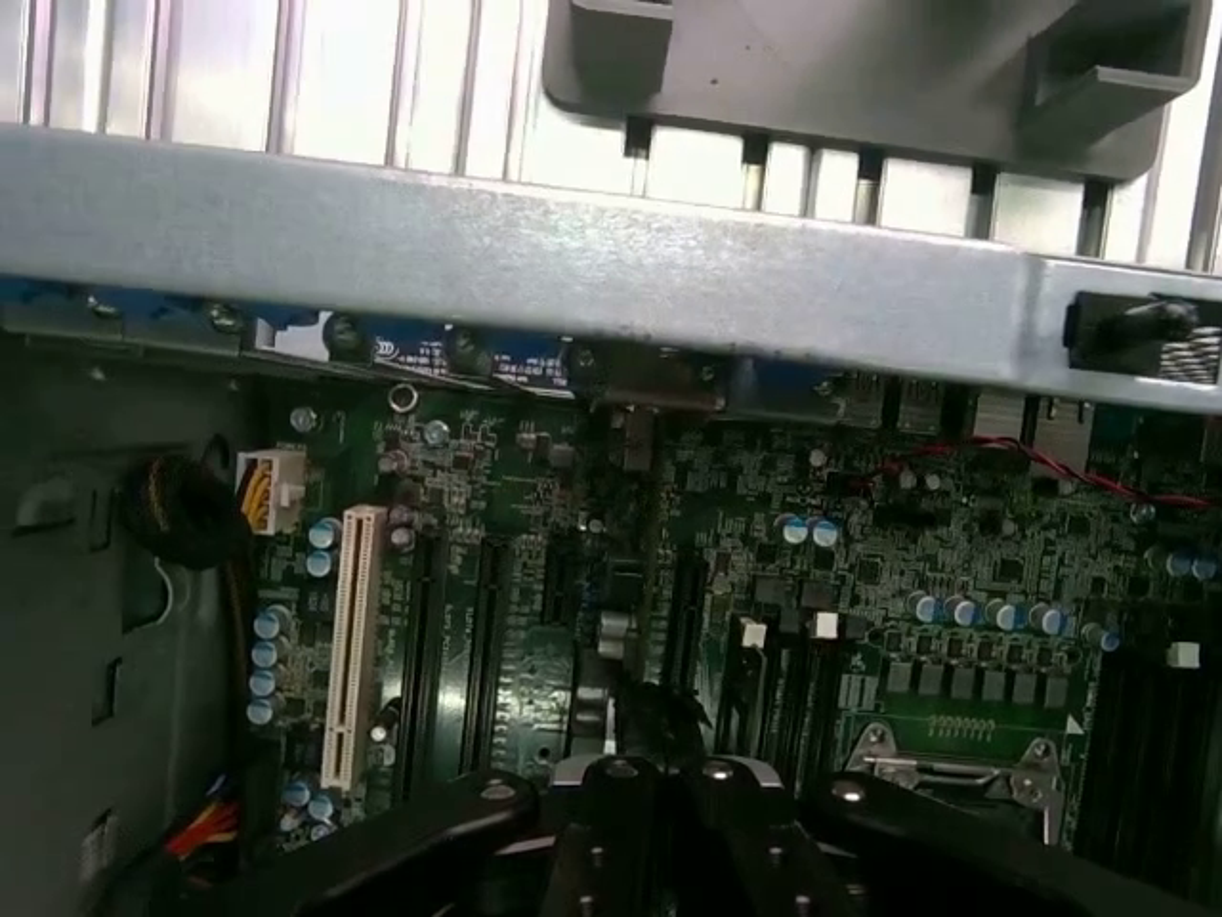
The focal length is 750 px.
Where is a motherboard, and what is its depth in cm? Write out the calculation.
Position in the image: (898, 600)
Opposite edges: (258, 617), (1192, 617)
Apparent size = 1192 - 258 = 934 px
Real size ≈ 29.9 cm
Distance = focal length · real size / apparent size = 750 · 29.9 / 934 = 24.0 cm
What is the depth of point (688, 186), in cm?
25.3
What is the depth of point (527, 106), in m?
0.251
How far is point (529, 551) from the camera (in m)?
0.238
